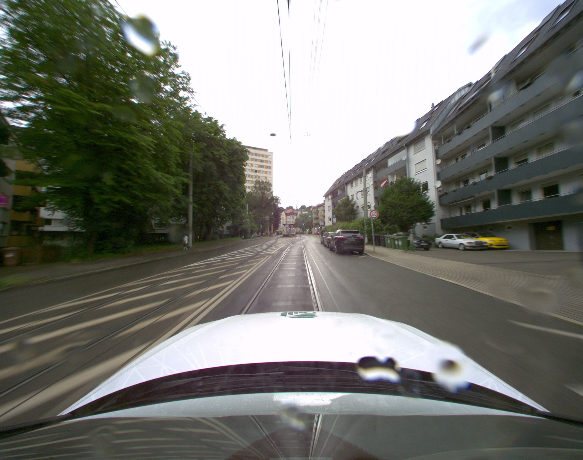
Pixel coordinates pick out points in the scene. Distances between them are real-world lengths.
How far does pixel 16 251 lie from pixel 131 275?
7.32 metres

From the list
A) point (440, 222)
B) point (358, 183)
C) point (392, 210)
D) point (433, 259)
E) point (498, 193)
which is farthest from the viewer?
point (358, 183)

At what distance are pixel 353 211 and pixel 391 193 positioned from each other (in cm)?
1710

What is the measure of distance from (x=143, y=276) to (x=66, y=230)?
47856mm

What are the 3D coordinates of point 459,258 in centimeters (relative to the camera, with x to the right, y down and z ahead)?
(826, 148, 1100)

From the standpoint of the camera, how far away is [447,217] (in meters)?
25.4

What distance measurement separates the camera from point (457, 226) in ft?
75.0

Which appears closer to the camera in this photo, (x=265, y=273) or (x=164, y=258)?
(x=265, y=273)

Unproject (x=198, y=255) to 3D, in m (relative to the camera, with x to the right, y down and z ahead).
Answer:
(-7.16, 1.94, 16.10)

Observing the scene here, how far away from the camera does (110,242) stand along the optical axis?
15.0 meters

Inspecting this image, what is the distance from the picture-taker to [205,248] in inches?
890

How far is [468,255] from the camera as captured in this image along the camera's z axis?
12844mm

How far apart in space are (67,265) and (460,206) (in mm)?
33257

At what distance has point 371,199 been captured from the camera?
38.6 m

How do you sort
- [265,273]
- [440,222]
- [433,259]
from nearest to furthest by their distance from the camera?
[265,273], [433,259], [440,222]

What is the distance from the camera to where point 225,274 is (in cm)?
832

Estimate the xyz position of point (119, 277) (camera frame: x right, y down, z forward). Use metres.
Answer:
(-6.90, 1.88, 8.54)

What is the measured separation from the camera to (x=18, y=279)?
754 centimetres

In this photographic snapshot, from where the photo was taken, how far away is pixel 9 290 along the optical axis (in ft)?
22.5

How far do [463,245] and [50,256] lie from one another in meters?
28.3

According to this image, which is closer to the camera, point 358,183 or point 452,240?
point 452,240

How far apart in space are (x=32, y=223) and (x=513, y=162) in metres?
53.8

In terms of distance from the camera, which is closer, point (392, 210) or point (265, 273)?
point (265, 273)
